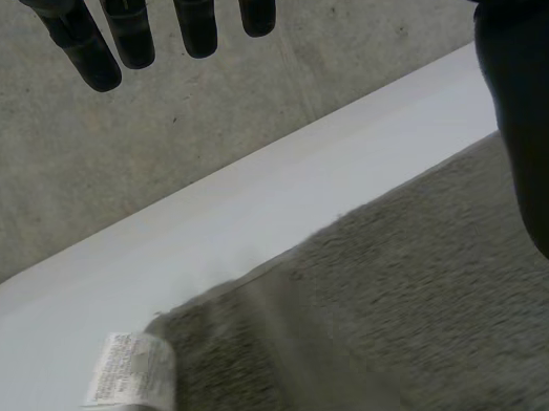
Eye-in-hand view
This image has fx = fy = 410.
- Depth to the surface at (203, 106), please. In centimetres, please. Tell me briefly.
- The surface at (203, 106) sits 62 centimeters from the camera.
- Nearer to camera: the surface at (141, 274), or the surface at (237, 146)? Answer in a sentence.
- Between the surface at (141, 274) and the surface at (237, 146), the one more in the foreground is the surface at (141, 274).
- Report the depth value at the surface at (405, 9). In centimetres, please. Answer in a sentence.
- Measured from the camera, the surface at (405, 9) is 70 centimeters away.
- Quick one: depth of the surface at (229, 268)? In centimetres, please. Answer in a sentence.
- The photo places the surface at (229, 268) at a depth of 34 centimeters.
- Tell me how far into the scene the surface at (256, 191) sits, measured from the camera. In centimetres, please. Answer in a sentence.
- From where the picture was taken, the surface at (256, 191) is about 48 centimeters away.
